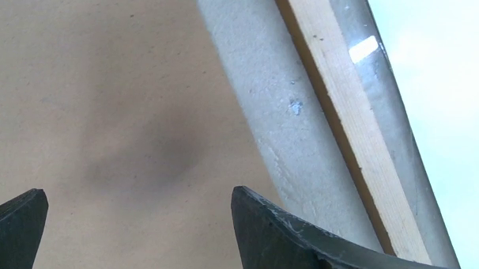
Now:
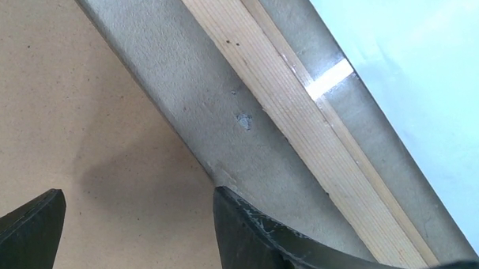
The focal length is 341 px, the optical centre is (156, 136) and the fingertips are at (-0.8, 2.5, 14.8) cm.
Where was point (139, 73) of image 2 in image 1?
[220, 55]
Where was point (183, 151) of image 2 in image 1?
[243, 126]
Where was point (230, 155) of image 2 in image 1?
[278, 135]
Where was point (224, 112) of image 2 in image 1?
[281, 98]
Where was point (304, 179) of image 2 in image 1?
[332, 160]
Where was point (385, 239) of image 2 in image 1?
[394, 209]
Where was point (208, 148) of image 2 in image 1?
[262, 126]
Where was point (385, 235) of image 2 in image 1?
[395, 206]
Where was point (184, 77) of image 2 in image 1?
[256, 63]
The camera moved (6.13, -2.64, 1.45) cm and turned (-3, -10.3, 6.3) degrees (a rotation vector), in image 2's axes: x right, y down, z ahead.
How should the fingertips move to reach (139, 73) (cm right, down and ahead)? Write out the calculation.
Match in image 1: (220, 55)
Lens distortion: small
Without the rotation = (220, 55) rotated by (3, 10.3, -6.3) degrees = (277, 21)
Shift in x = 277 - 139 = 138 px
Pixels from centre = 277 - 156 = 121 px
Depth = (focal length · move right - pixels from centre · move ahead) / shift = (341 · 6.13 - 121 · 1.45) / 138 = (2090.33 - 175.45) / 138 = 1914.88 / 138 = 13.9 cm
Right of the camera = (x - centre x) · depth / focal length = (139 - 156) · 13.9 / 341 = -0.7 cm
Down from the camera = (y - centre y) · depth / focal length = (73 - 136) · 13.9 / 341 = -2.6 cm
From the fingertips = (right, down, depth) - fingertips = (-0.7, -2.6, 13.9) - (-0.8, 2.5, 14.8) = (0.1, -5.1, -0.9) cm
Would closing now pinch that exact spot? no
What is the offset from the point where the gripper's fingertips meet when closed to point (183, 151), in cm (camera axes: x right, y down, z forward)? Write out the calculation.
Match in image 1: (243, 126)
Lens distortion: small
Without the rotation = (243, 126) rotated by (3, 10.3, -6.3) degrees = (310, 93)
Shift in x = 310 - 183 = 127 px
Pixels from centre = 310 - 156 = 154 px
Depth = (focal length · move right - pixels from centre · move ahead) / shift = (341 · 6.13 - 154 · 1.45) / 127 = (2090.33 - 223.3) / 127 = 1867.03 / 127 = 14.7 cm
Right of the camera = (x - centre x) · depth / focal length = (183 - 156) · 14.7 / 341 = 1.2 cm
Down from the camera = (y - centre y) · depth / focal length = (151 - 136) · 14.7 / 341 = 0.6 cm
From the fingertips = (right, down, depth) - fingertips = (1.2, 0.6, 14.7) - (-0.8, 2.5, 14.8) = (2.0, -1.9, -0.1) cm
Would closing now pinch that exact spot? maybe
